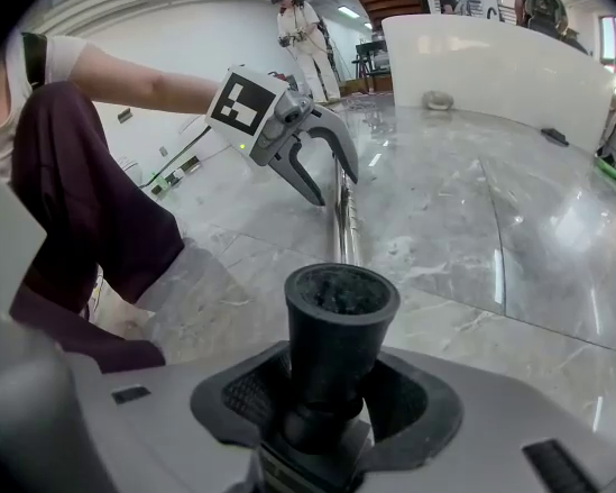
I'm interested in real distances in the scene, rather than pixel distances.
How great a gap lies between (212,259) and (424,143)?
0.586 m

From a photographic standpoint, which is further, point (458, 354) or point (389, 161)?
point (389, 161)

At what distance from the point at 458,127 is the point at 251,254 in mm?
788

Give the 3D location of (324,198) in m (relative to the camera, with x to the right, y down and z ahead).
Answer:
(0.030, -0.090, 0.309)

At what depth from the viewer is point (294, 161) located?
0.226 m

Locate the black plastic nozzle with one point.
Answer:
(339, 318)

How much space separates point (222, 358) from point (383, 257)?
0.222 metres

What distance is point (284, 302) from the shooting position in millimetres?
189

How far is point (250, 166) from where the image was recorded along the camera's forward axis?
2.123ft

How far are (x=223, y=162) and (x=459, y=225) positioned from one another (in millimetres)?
1233

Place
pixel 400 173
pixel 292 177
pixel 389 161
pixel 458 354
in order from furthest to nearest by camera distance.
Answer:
pixel 389 161 → pixel 400 173 → pixel 292 177 → pixel 458 354

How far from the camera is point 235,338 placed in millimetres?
177

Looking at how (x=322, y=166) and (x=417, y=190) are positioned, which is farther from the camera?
(x=322, y=166)

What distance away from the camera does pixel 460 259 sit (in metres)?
0.147

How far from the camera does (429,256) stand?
16.5 centimetres

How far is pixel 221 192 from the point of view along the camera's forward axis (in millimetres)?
554

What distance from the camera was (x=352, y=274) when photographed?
0.074m

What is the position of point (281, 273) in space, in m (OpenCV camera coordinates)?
(-0.036, 0.035, 0.220)
